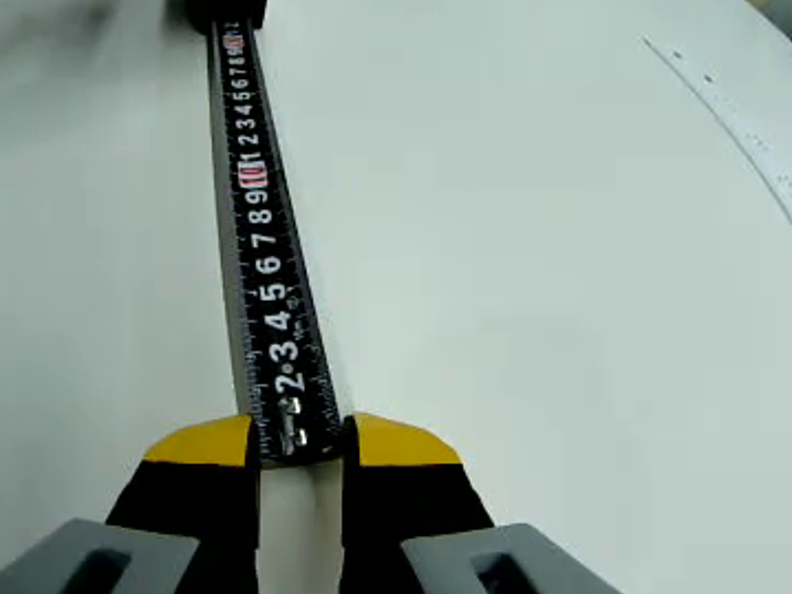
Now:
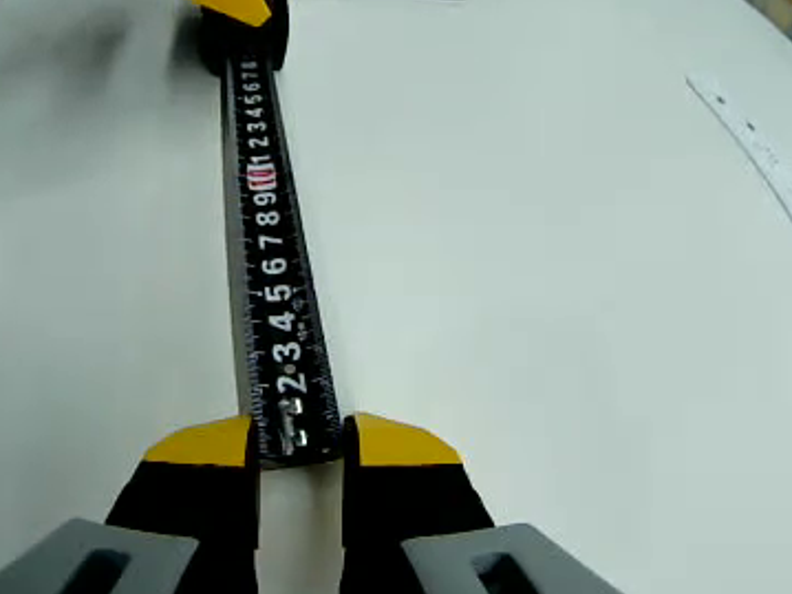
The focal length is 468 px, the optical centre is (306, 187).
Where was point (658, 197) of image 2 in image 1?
[619, 140]
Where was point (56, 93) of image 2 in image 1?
[54, 62]
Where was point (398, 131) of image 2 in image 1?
[370, 82]
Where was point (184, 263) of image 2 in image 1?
[177, 194]
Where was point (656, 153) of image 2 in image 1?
[617, 103]
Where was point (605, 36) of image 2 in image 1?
[570, 4]
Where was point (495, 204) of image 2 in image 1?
[460, 141]
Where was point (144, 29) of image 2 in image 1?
[136, 1]
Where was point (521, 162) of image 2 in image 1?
[485, 107]
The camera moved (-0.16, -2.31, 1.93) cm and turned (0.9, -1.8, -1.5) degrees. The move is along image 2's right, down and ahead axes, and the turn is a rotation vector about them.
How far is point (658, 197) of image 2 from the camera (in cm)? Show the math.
Match in image 1: (619, 140)
Lens distortion: too large to triangulate
Depth by eye: about 19.1 cm
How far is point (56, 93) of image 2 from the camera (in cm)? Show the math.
Match in image 1: (54, 62)
Lens distortion: too large to triangulate
Depth by eye: about 23.5 cm
